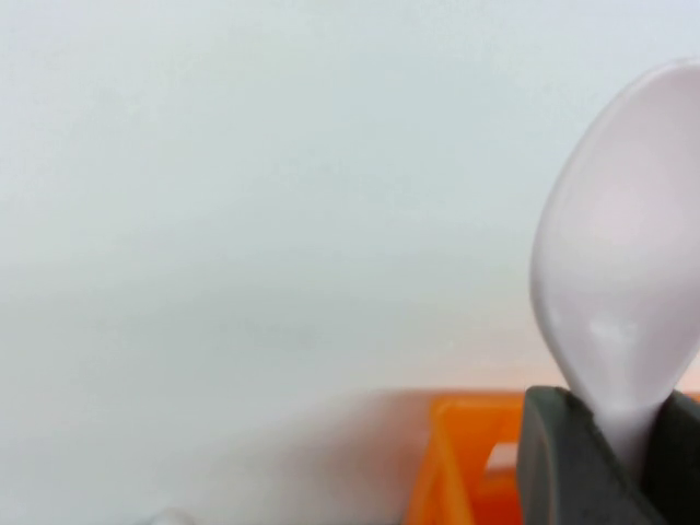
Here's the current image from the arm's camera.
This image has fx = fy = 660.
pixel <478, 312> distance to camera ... 32.0 cm.
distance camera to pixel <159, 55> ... 23.3 cm.
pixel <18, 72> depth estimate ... 23.1 cm.
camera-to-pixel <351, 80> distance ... 25.0 cm.
